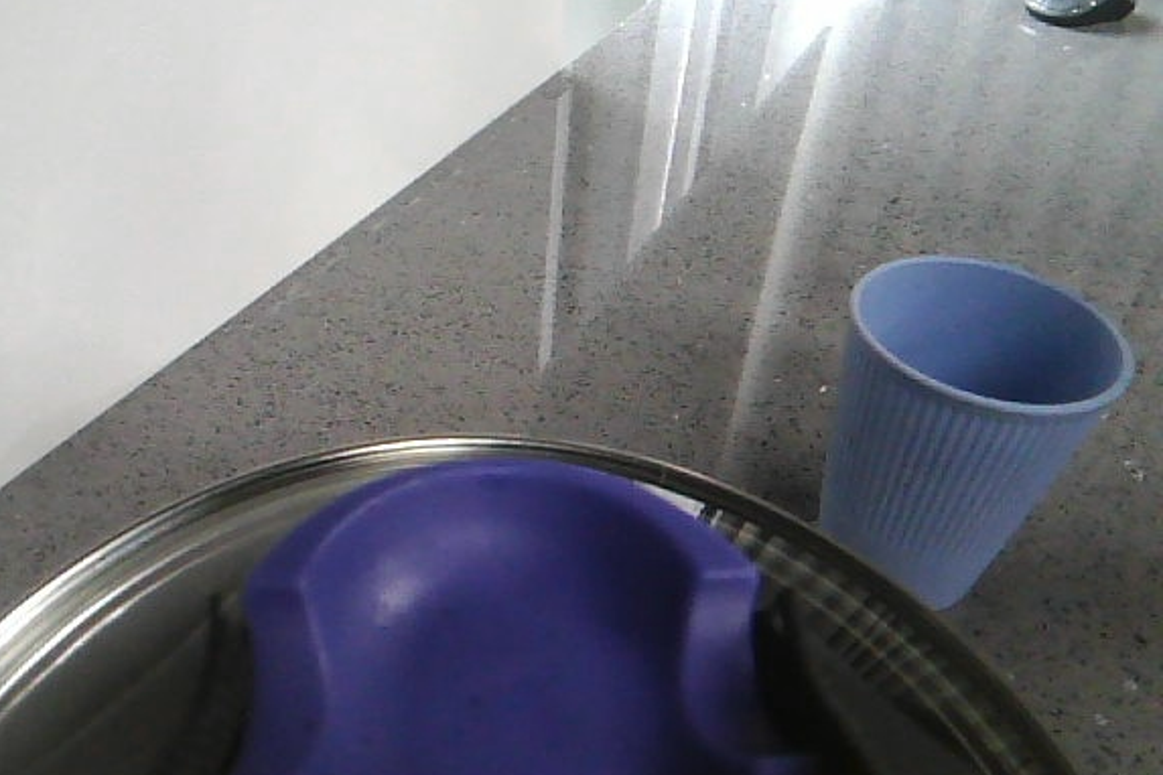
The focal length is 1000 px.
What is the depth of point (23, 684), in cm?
15.9
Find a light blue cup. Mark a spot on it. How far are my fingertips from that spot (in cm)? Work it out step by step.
Where the fingertips would meet: at (511, 676), depth: about 11.6 cm
Light blue cup: at (985, 370), depth: about 35.7 cm
Forward = object depth - fingertip depth = 35.7 - 11.6 = 24.1 cm
Right of the fingertips: about 16.7 cm
Down from the fingertips: about -4.1 cm
Distance = sqrt(forward^2 + right^2 + down^2) = sqrt(24.1^2 + 16.7^2 + (-4.1)^2) = 29.6 cm
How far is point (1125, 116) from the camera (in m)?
0.725
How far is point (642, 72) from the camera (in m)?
0.736
